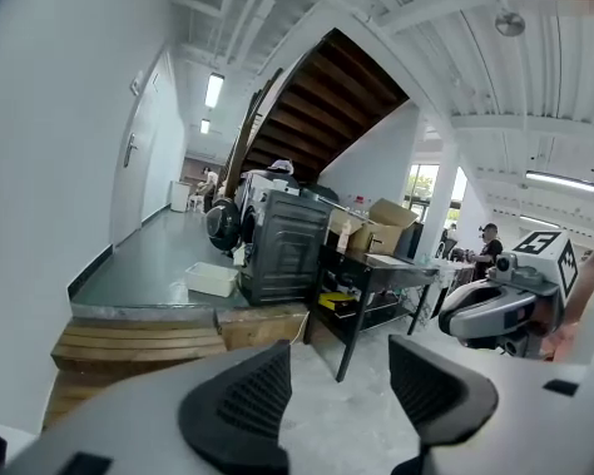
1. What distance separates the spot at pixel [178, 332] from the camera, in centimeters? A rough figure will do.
108
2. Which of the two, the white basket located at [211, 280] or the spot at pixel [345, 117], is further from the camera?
spot at pixel [345, 117]
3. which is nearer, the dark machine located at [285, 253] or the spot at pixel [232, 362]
spot at pixel [232, 362]
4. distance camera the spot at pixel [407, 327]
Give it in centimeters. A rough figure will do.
189
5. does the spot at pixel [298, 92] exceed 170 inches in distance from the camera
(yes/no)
No
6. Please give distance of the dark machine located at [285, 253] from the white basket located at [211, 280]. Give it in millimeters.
598
